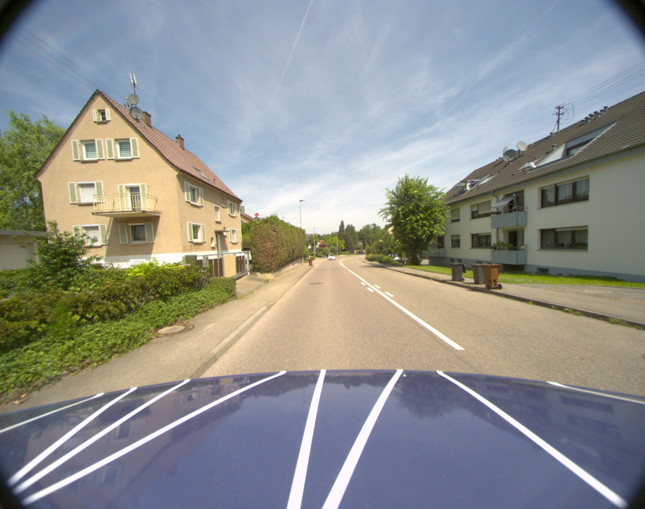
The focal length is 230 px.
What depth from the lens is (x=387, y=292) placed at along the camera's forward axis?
9901 mm

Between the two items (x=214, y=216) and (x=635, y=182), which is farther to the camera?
(x=214, y=216)

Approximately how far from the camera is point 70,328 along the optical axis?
3274 millimetres

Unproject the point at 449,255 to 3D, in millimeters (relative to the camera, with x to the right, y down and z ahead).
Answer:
(13705, -127, 24696)

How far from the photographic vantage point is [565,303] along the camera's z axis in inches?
259

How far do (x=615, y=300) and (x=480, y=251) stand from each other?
12.9m

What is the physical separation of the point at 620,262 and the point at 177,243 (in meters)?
23.8

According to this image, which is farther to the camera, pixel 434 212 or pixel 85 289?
pixel 434 212

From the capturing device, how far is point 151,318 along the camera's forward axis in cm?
470

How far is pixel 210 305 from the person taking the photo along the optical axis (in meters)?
6.42

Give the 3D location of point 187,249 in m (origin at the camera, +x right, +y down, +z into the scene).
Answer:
(-9.21, -0.48, 15.29)

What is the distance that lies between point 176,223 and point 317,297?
37.5 ft

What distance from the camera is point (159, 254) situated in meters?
14.7

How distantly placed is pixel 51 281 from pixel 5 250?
9.58 m

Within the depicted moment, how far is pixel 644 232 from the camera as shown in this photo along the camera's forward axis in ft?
32.2

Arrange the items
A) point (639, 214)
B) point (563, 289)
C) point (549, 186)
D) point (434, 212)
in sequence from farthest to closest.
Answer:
point (434, 212) → point (549, 186) → point (639, 214) → point (563, 289)

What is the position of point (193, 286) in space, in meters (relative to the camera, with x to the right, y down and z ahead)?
(-3.68, 0.85, 6.39)

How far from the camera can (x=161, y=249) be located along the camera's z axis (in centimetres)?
1468

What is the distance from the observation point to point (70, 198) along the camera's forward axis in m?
14.5

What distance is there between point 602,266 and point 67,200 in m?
31.0

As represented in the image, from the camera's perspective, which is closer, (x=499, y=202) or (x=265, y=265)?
(x=265, y=265)

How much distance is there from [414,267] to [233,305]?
19736mm

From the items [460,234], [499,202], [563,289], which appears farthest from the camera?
[460,234]
